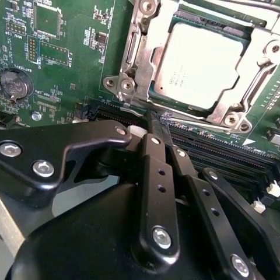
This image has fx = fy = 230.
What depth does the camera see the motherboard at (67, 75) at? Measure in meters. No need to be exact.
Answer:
about 0.16 m
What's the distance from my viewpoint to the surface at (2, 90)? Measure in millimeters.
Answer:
about 173 mm
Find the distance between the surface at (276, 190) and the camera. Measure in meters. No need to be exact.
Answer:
about 0.16 m
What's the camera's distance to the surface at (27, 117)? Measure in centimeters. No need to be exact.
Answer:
about 18 cm
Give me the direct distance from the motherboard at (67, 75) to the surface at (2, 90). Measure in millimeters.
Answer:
about 59 mm
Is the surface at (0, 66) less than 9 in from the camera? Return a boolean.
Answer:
true
